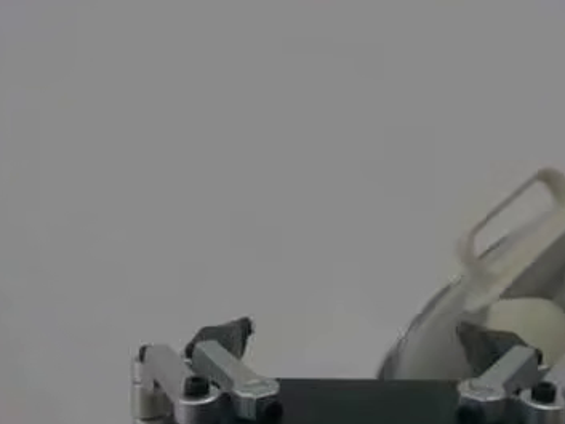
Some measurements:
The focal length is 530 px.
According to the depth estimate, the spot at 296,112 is 65 centimeters from the camera.
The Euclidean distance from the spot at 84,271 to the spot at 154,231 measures 9 centimeters.
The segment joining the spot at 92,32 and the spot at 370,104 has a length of 35 centimeters.
